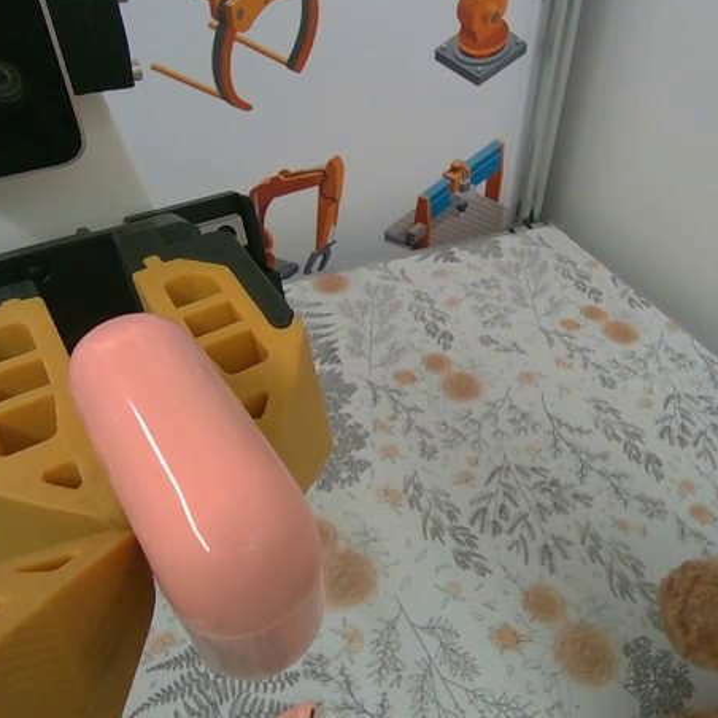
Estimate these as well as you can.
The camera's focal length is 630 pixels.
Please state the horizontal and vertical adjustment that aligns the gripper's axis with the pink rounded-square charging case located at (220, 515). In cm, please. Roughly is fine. 3 centimetres left, then 1 centimetre up
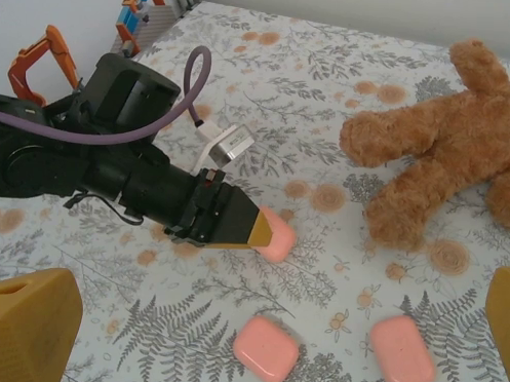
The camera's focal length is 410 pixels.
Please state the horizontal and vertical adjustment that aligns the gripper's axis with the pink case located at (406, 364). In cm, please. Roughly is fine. 11 centimetres right, then 25 centimetres down
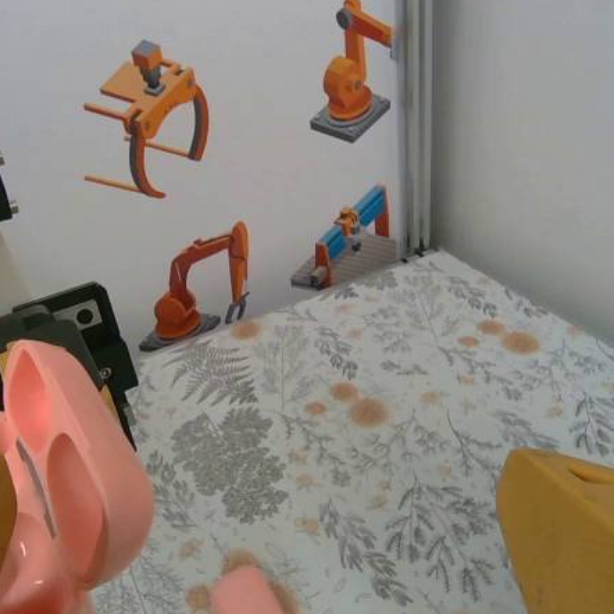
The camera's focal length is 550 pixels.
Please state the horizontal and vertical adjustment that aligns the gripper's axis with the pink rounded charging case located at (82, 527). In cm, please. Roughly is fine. 3 centimetres left, then 1 centimetre down
